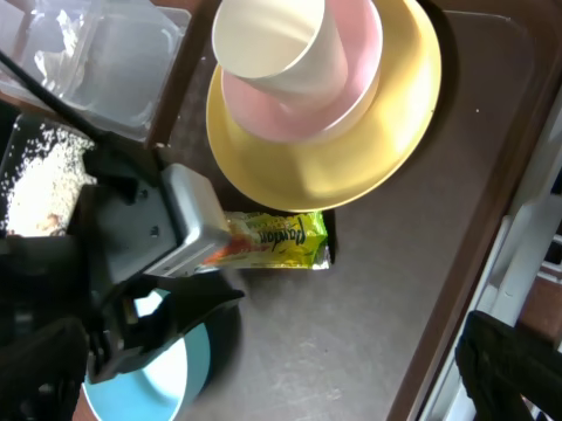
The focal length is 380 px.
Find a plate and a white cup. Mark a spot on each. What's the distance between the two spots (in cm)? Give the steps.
Plate: at (301, 177), depth ~ 29.6 cm
White cup: at (275, 35), depth ~ 23.1 cm
Difference across the image ~ 8.4 cm
Depth difference = 29.6 - 23.1 = 6.5 cm
Total distance = sqrt(difference across the image**2 + depth difference**2) = sqrt(8.4**2 + 6.5**2) = 10.6 cm
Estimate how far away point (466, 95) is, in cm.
24.9
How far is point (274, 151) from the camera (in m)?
0.31
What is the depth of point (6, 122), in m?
0.50
